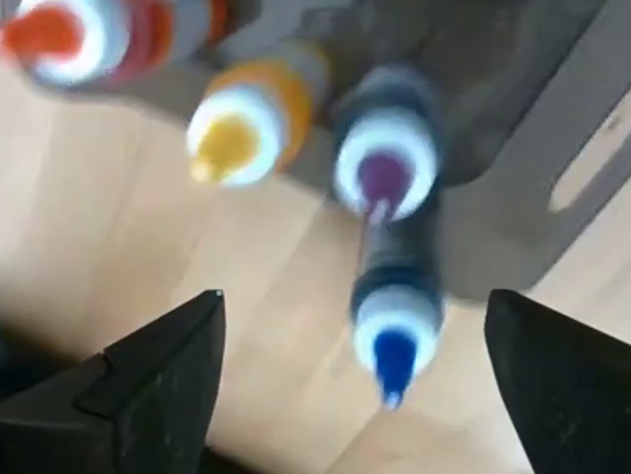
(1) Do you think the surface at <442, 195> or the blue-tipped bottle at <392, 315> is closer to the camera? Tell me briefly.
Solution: The blue-tipped bottle at <392, 315>.
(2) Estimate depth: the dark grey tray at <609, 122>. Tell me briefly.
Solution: Estimated at 23 cm.
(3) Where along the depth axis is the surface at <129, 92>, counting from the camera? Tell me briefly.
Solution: Looks like 25 cm.
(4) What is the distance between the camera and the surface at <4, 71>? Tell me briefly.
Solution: Maybe 25 cm.
